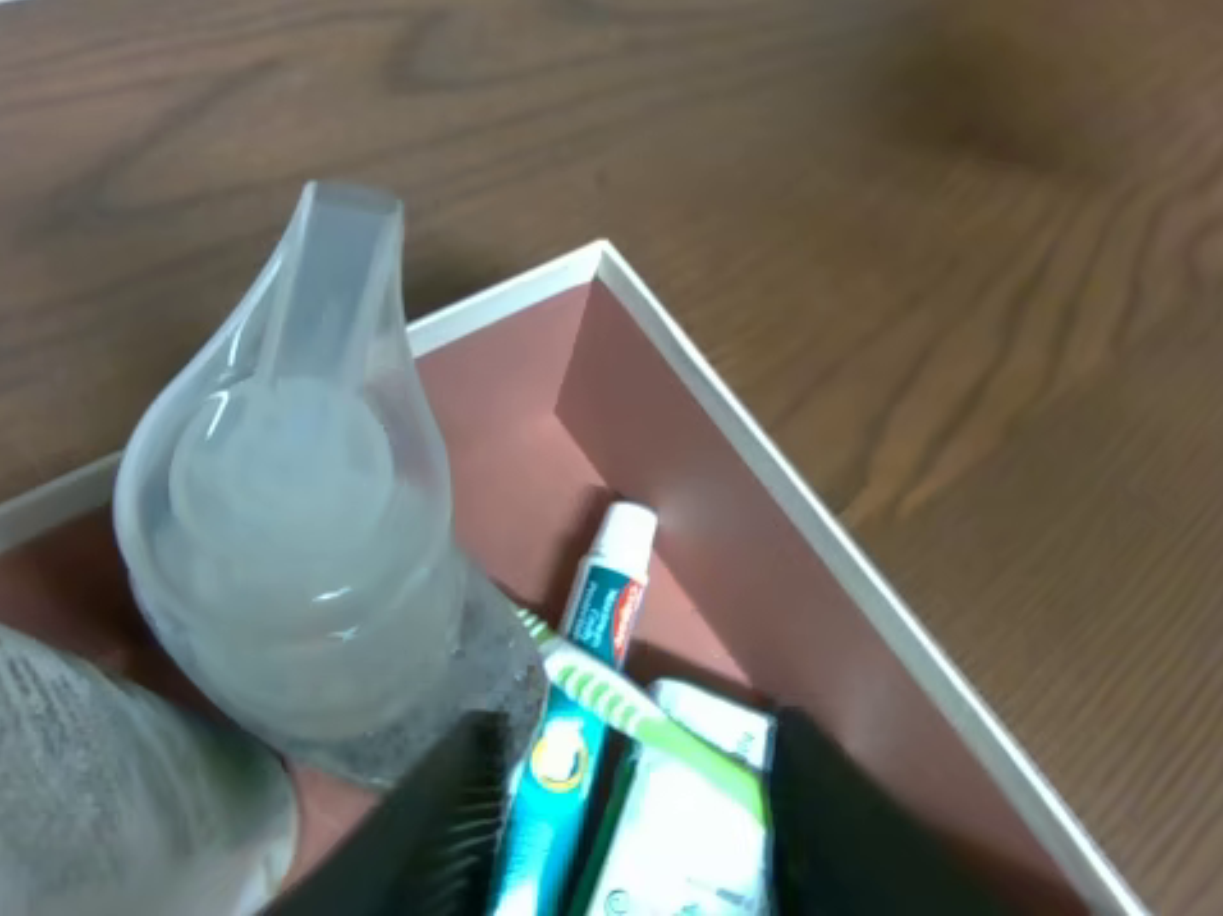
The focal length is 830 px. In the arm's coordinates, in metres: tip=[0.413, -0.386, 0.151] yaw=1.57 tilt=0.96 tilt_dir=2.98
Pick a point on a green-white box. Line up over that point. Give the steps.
Green-white box: pixel (699, 814)
Going straight down, the gripper lands at: (484, 830)
Error right in the image: about 0.051 m
Error up in the image: about 0.003 m
Image right, in the arm's axes = (cos(yaw), sin(yaw)) = (cos(1.57), sin(1.57)) = (0.001, 1.000)
Image up, in the arm's axes = (-sin(yaw), cos(yaw)) = (-1.000, 0.001)
Move = error right * image right + error up * image up = 0.051 * (0.001, 1.000) + 0.003 * (-1.000, 0.001) = (-0.003, 0.051) m
New position = tip + move = (0.413, -0.386) + (-0.003, 0.051) = (0.410, -0.335) m
Distance to move = sqrt((-0.003)^2 + 0.051^2) = 0.051 m
Lined up before moving (within 0.02 m)? 0.051 >= 0.02, so no
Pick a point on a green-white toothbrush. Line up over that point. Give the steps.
Green-white toothbrush: pixel (623, 692)
Going straight down, the gripper lands at: (484, 830)
Error right in the image: about 0.030 m
Error up in the image: about 0.032 m
Image right, in the arm's axes = (cos(yaw), sin(yaw)) = (cos(1.57), sin(1.57)) = (0.001, 1.000)
Image up, in the arm's axes = (-sin(yaw), cos(yaw)) = (-1.000, 0.001)
Move = error right * image right + error up * image up = 0.030 * (0.001, 1.000) + 0.032 * (-1.000, 0.001) = (-0.032, 0.030) m
New position = tip + move = (0.413, -0.386) + (-0.032, 0.030) = (0.381, -0.356) m
Distance to move = sqrt((-0.032)^2 + 0.030^2) = 0.044 m
Lined up before moving (within 0.02 m)? 0.044 >= 0.02, so no
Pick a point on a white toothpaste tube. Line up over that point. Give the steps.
White toothpaste tube: pixel (605, 597)
Going straight down, the gripper lands at: (484, 830)
Error right in the image: about 0.027 m
Error up in the image: about 0.061 m
Image right, in the arm's axes = (cos(yaw), sin(yaw)) = (cos(1.57), sin(1.57)) = (0.001, 1.000)
Image up, in the arm's axes = (-sin(yaw), cos(yaw)) = (-1.000, 0.001)
Move = error right * image right + error up * image up = 0.027 * (0.001, 1.000) + 0.061 * (-1.000, 0.001) = (-0.061, 0.027) m
New position = tip + move = (0.413, -0.386) + (-0.061, 0.027) = (0.352, -0.359) m
Distance to move = sqrt((-0.061)^2 + 0.027^2) = 0.067 m
Lined up before moving (within 0.02 m)? 0.067 >= 0.02, so no
